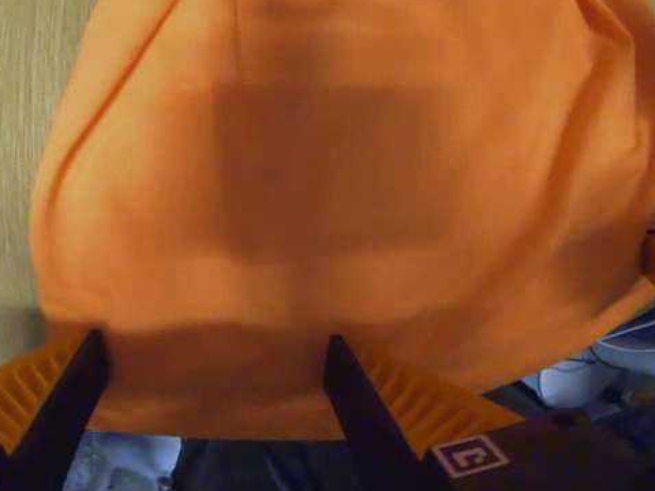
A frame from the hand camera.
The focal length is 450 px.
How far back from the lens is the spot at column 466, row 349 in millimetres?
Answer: 173 mm
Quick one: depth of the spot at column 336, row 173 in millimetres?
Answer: 153 mm
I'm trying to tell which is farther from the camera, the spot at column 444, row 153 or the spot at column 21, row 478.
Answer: the spot at column 444, row 153
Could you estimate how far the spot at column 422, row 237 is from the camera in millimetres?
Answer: 163 mm
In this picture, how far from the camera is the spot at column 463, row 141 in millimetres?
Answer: 164 mm
